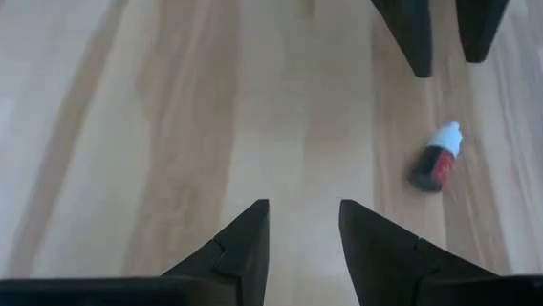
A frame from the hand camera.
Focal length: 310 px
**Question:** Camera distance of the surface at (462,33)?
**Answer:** 17.8 centimetres

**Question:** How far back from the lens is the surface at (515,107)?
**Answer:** 21.5 centimetres

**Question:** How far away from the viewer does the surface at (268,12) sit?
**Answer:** 23.1 centimetres

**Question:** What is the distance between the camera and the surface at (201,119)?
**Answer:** 19.5 centimetres

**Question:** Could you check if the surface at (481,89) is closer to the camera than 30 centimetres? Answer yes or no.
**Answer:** Yes

